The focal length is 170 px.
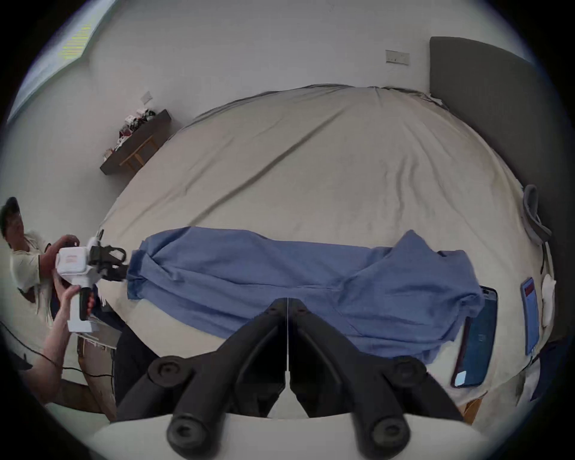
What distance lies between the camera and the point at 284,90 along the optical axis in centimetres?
95.0

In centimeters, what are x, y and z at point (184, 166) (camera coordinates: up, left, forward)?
(24.2, 38.7, 54.0)

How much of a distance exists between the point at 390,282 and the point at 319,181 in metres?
0.23

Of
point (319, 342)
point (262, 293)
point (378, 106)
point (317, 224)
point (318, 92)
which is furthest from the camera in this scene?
point (318, 92)

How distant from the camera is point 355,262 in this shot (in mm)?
212

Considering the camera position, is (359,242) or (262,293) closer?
(262,293)

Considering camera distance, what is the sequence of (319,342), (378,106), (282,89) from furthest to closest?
(282,89) → (378,106) → (319,342)

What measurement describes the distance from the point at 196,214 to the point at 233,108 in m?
0.97

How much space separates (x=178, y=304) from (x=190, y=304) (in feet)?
0.10

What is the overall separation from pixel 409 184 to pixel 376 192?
8.3 centimetres

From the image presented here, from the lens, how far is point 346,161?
1.158 feet

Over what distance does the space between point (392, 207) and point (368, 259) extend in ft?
0.40

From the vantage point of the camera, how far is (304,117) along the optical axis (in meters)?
0.54

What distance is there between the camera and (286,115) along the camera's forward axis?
1.949ft

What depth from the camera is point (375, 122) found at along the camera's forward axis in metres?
0.44

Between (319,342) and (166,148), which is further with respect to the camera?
(166,148)

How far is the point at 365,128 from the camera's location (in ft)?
1.41

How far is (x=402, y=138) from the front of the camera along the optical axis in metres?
0.37

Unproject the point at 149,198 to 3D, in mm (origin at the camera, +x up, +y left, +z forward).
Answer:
(121, 514, 492)

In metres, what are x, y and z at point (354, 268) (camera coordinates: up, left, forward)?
(-0.049, -0.088, 0.208)

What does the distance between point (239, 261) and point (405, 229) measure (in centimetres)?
26.3

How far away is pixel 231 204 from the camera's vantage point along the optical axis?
34.8 centimetres

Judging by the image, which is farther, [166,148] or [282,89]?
[282,89]
